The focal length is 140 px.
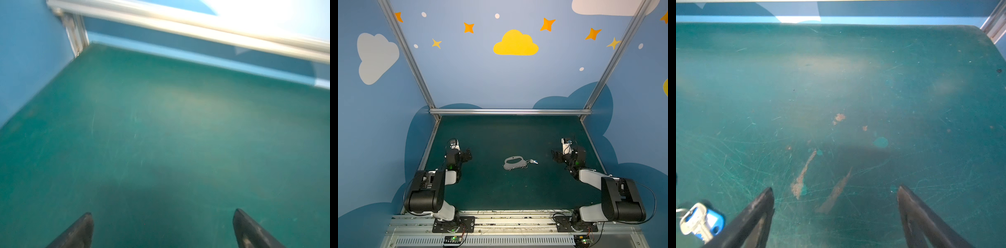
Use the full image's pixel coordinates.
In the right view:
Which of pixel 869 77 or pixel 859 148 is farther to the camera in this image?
pixel 869 77

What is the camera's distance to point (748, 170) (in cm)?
17.9

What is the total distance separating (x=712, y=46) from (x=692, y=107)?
0.618 ft

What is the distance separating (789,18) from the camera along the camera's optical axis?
1.154ft

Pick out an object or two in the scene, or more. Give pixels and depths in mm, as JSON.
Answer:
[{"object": "keys", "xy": [699, 221], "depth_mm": 154}]

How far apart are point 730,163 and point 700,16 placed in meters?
0.49

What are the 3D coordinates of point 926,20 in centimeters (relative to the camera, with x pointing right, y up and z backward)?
(19.9, 22.6, -31.9)

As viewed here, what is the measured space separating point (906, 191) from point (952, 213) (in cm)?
11.6

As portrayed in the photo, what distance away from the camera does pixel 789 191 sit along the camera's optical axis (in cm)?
16.9

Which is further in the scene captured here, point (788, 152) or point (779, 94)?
point (779, 94)

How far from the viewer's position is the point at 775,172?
0.18m

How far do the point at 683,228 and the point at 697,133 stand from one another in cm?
11.9

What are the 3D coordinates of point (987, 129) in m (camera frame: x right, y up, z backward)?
(0.199, -0.006, -0.204)

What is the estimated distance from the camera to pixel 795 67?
0.27 metres

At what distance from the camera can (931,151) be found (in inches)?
7.50

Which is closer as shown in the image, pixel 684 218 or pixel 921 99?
pixel 684 218

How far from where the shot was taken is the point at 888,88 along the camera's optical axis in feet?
0.79

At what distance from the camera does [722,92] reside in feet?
0.80
